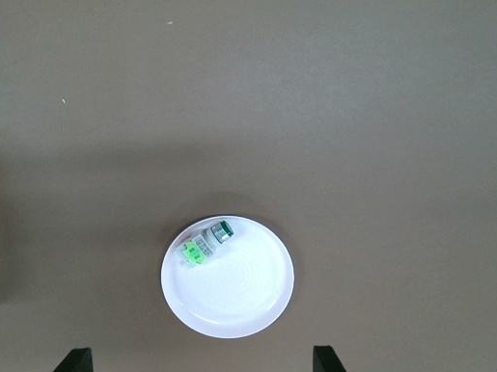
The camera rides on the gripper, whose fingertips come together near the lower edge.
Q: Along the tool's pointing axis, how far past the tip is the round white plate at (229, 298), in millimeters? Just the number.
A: 369
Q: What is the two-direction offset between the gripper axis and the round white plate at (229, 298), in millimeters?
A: right: 16 / down: 99
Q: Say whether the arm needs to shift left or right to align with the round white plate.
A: right
